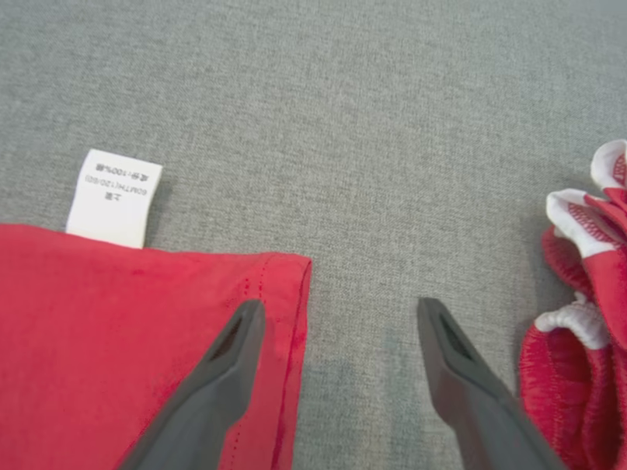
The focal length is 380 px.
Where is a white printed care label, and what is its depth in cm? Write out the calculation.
Location: (120, 179)
Edges: (103, 240), (124, 156)
Span in pixels = sqrt((124 - 103)**2 + (240 - 156)**2) = 87 px
Physical span ~ 3.0 cm
Distance from the camera = focal length * physical span / span in pixels = 380 * 3.0 / 87 = 13.1 cm
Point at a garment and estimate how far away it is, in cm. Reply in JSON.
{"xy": [19, 335], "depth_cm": 12.1}
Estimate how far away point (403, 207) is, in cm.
16.0
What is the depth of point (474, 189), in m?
0.169
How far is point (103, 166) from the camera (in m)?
0.131
